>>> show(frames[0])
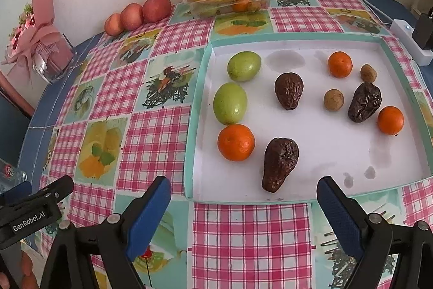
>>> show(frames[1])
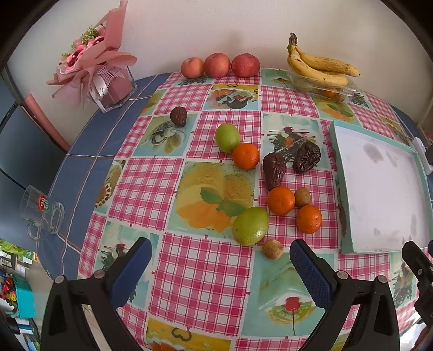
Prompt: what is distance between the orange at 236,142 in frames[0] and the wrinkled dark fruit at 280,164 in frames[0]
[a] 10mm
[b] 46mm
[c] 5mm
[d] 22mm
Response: [b]

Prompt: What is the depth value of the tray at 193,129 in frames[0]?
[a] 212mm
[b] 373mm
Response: [a]

